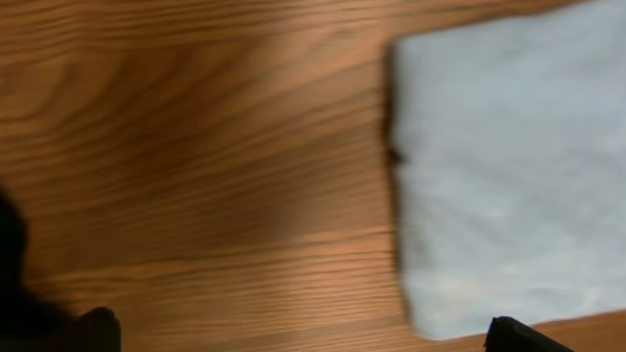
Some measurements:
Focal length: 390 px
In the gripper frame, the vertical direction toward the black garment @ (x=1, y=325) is down.
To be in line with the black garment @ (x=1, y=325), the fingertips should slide 17.3 cm to the left.
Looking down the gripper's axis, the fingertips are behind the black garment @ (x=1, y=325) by 9.1 cm.
